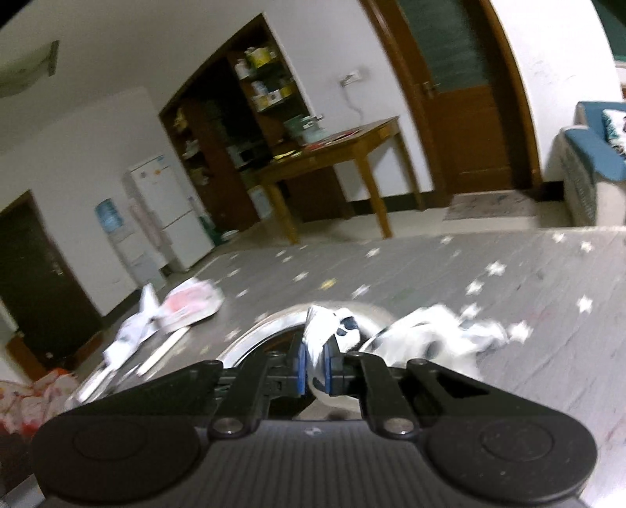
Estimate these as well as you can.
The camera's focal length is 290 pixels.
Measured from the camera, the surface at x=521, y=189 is 176 centimeters away.
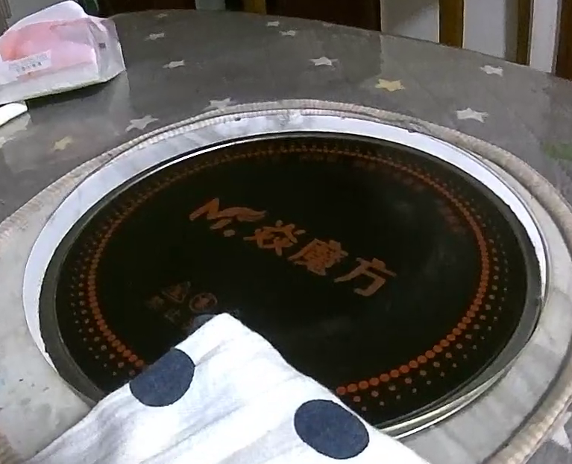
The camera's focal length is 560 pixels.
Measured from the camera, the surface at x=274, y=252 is 26 centimeters away.
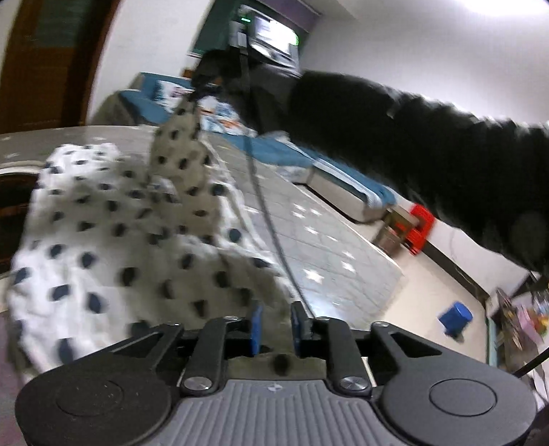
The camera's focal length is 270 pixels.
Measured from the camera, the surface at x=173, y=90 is 189 centimeters away.
